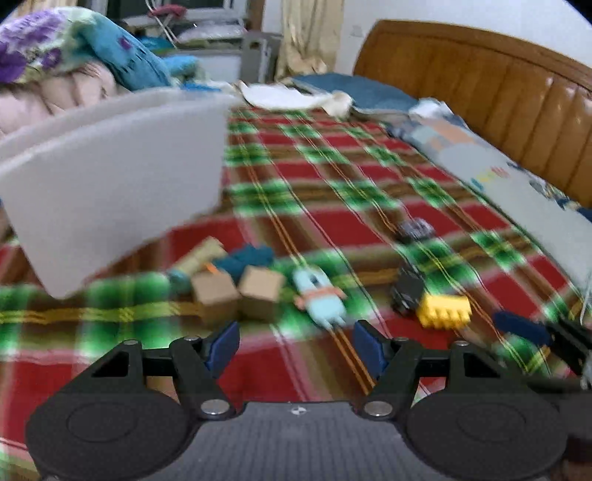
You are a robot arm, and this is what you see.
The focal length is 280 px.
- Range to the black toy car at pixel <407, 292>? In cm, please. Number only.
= 24.3
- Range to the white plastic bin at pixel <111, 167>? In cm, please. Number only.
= 17.7
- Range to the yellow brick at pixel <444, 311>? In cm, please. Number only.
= 22.1
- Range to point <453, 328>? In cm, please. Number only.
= 22.7
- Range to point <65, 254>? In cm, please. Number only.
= 17.7
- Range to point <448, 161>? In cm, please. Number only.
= 56.1
